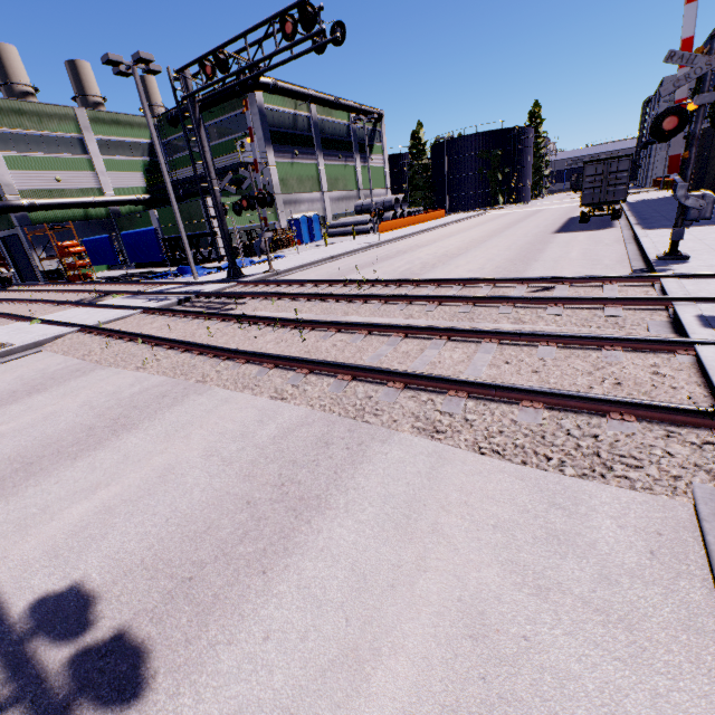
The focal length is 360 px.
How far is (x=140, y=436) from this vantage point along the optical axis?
532 cm

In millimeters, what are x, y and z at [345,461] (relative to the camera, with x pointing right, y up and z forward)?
(-137, -1219, 4172)

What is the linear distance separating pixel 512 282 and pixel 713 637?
9199 mm

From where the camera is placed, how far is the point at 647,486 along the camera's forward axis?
3.26 metres

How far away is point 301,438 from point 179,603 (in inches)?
86.7

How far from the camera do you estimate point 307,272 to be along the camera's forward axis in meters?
19.1

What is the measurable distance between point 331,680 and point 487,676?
0.96 metres

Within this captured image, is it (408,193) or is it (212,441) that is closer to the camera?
(212,441)

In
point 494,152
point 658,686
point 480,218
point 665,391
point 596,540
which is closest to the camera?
point 658,686

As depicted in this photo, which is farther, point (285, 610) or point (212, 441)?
point (212, 441)

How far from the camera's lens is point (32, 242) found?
32719 mm

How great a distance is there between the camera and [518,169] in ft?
208

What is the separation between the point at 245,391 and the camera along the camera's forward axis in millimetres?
6277

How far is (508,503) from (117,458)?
490 centimetres

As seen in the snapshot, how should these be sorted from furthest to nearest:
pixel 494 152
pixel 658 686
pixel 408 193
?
1. pixel 408 193
2. pixel 494 152
3. pixel 658 686

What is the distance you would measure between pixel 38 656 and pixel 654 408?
5.92 m

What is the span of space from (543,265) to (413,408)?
35.6ft

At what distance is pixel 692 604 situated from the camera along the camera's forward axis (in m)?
2.37

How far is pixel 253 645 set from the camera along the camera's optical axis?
8.13ft

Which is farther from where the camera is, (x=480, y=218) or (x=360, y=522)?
(x=480, y=218)

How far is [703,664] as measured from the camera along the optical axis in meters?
2.08

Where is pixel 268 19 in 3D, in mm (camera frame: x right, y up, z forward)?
(-2989, 11373, 12031)

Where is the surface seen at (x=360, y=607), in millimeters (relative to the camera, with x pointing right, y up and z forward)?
(21, -1833, 2625)
